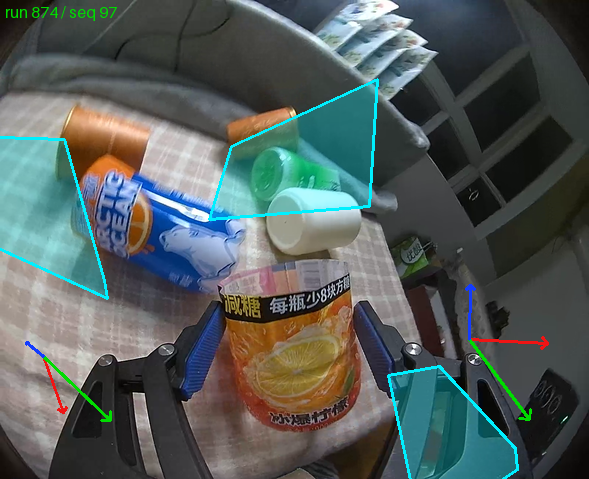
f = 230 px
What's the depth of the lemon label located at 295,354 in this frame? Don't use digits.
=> Ninety-three millimetres.
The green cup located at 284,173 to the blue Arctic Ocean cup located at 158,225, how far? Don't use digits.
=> One hundred fifty-four millimetres.
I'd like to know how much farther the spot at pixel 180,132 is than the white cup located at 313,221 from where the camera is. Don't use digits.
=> Thirty-six millimetres.
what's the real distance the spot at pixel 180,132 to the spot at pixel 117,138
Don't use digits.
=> One hundred thirty-nine millimetres.
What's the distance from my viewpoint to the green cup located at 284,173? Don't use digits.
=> Two hundred forty millimetres.
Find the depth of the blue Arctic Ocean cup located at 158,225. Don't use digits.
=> One hundred twenty-two millimetres.
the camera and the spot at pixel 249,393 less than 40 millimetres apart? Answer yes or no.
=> No.
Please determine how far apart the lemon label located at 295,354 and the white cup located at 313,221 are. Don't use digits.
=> One hundred forty-four millimetres.
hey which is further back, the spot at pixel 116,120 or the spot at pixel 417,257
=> The spot at pixel 417,257.
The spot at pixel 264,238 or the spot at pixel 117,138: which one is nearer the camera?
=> The spot at pixel 117,138.
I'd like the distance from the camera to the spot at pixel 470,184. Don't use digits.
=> One thousand four hundred twenty-six millimetres.
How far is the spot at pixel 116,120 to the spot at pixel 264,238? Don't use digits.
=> Two hundred millimetres.
